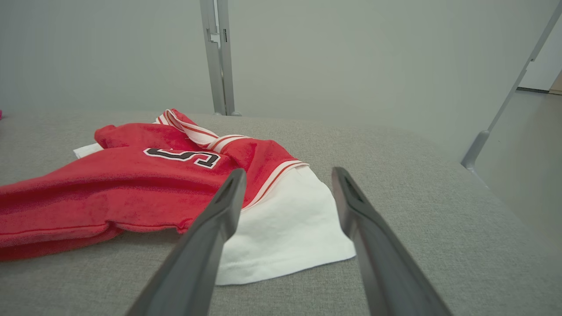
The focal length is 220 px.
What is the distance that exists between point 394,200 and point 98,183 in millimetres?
307

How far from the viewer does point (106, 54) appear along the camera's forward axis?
66.9 cm

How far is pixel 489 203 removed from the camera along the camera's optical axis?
280mm

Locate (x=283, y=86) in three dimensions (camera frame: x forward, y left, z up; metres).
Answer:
(0.728, -0.009, 0.242)

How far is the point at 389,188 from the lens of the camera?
0.925 ft

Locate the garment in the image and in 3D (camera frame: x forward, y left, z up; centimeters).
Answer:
[153, 184], at (19.7, 11.6, -2.5)

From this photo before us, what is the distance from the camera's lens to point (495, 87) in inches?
27.51

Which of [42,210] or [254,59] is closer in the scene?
[42,210]

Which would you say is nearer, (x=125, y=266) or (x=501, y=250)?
(x=125, y=266)

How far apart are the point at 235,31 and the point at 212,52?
9.3 cm

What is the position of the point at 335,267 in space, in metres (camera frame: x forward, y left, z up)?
(0.191, -0.048, -0.097)

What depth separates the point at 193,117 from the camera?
1.416ft

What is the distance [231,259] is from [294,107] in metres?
0.657

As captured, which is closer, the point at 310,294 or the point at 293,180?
the point at 310,294

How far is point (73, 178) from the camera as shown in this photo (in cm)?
17.1

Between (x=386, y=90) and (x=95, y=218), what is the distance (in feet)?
2.614

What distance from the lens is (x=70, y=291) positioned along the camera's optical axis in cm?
16.1

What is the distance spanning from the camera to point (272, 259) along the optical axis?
18.7 centimetres
